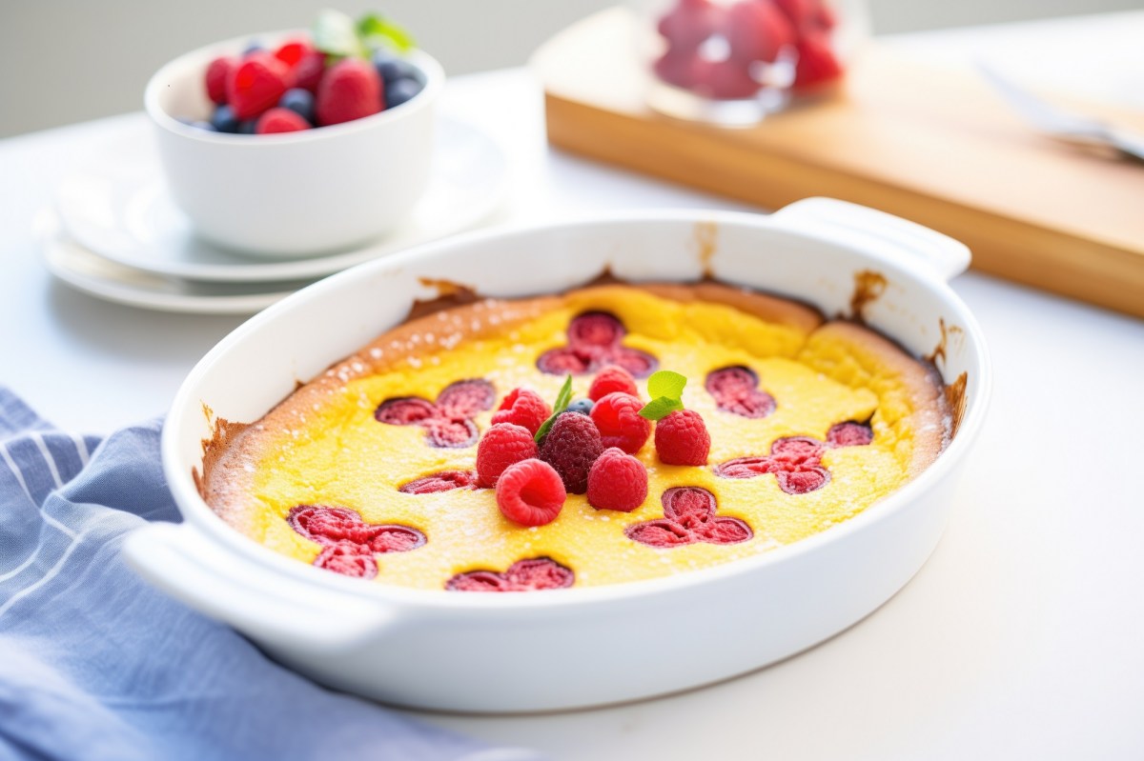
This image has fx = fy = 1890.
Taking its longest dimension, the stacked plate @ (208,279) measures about 18 cm.
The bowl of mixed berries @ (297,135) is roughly 10 cm across.
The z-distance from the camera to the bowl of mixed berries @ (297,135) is 70 cm.
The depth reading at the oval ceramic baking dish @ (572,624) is 48 cm.
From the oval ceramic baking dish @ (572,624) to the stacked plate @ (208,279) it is 30 cm.
